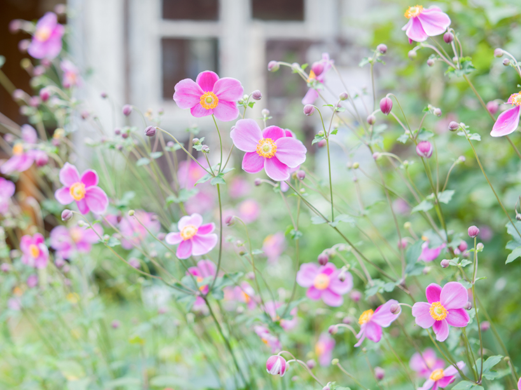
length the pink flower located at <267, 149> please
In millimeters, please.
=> I'd say 62 mm.
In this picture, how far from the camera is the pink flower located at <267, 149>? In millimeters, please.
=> 560 mm, roughly.
